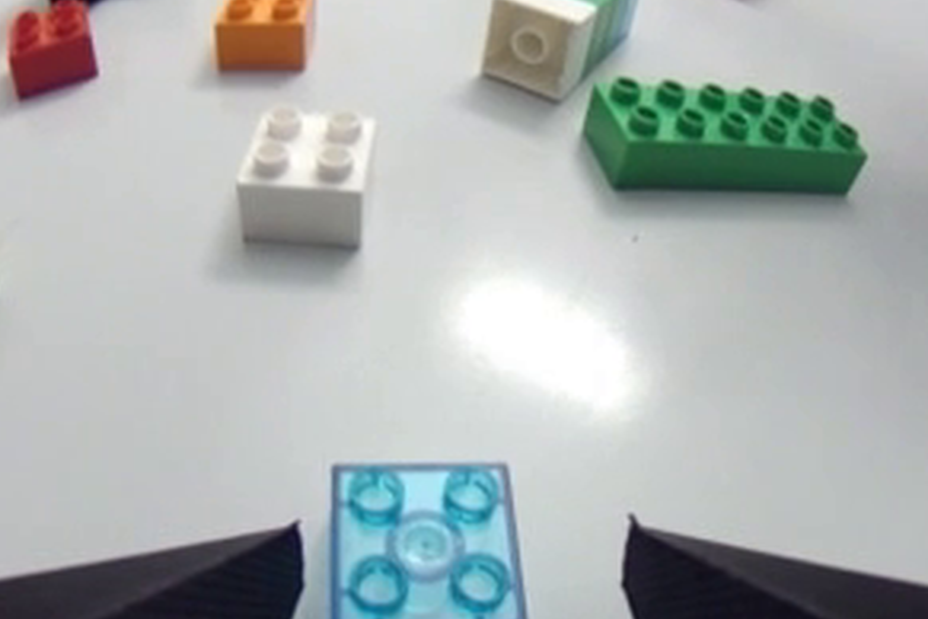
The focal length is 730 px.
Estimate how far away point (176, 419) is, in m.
0.146
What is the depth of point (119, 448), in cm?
14.0
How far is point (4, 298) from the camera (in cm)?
16.1
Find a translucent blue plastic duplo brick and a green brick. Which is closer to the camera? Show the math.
Translucent blue plastic duplo brick: pixel (422, 566), depth ~ 11.4 cm
Green brick: pixel (677, 138), depth ~ 19.8 cm
Comparison: 11.4 < 19.8
Answer: translucent blue plastic duplo brick
